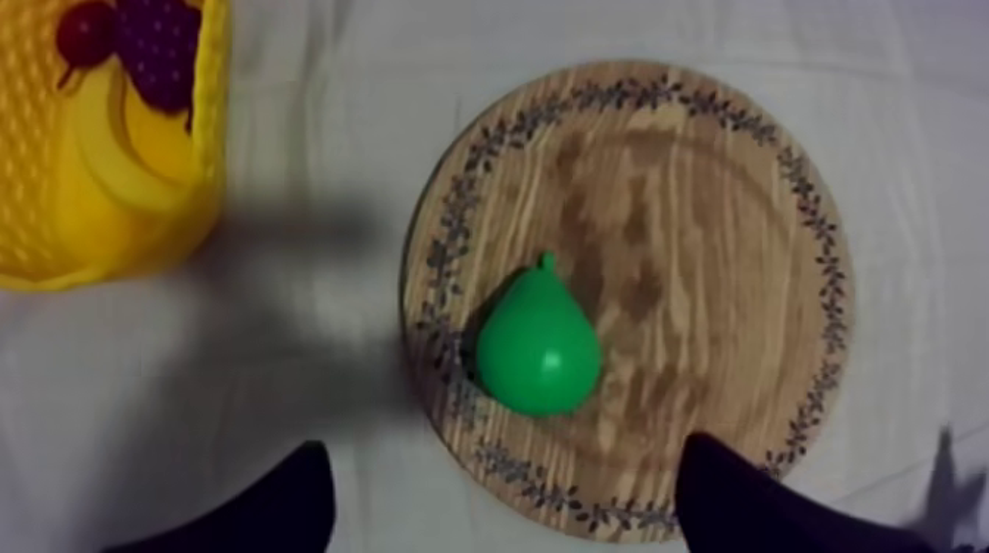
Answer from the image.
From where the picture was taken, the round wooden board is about thirty-nine centimetres away.
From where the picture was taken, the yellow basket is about thirty-one centimetres away.
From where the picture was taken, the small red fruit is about twenty-nine centimetres away.
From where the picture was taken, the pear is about thirty-two centimetres away.
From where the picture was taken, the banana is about thirty-two centimetres away.
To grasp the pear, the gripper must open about eight centimetres.
